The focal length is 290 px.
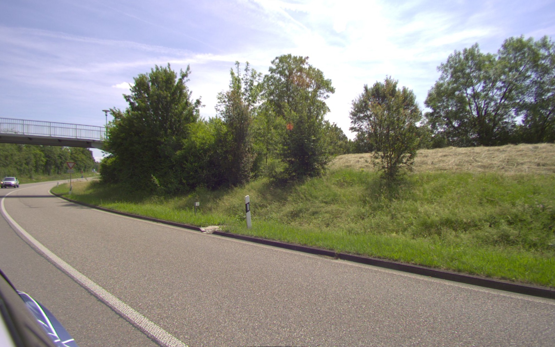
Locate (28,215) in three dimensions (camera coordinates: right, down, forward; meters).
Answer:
(-10.03, 1.72, 11.83)

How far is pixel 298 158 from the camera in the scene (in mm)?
13287

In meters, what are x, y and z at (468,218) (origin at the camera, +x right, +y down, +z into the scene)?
(4.54, 1.04, 6.71)

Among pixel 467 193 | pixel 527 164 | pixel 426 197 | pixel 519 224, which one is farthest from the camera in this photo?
pixel 527 164

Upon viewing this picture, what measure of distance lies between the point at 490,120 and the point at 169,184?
2976cm

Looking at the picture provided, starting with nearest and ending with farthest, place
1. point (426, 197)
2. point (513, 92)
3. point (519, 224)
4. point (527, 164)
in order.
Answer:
1. point (519, 224)
2. point (426, 197)
3. point (527, 164)
4. point (513, 92)

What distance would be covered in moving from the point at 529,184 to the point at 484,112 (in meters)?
25.2

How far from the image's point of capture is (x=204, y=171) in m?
16.7

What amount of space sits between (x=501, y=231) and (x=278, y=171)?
9.72 meters

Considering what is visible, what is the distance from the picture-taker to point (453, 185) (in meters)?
9.00

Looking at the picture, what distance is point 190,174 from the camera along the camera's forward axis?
18125mm

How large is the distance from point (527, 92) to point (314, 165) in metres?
24.1

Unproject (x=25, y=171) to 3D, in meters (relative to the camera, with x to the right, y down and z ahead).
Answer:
(-67.77, -0.26, 78.99)

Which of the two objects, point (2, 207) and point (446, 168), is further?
point (2, 207)

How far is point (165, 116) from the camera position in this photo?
70.4ft

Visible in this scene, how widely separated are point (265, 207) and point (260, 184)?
3054 millimetres

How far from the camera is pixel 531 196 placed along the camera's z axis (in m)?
6.91

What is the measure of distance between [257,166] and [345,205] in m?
8.75

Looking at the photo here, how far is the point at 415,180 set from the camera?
1002cm

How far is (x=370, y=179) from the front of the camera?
11.7 m

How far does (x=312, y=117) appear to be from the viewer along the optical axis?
1382cm

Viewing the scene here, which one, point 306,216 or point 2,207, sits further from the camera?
point 2,207
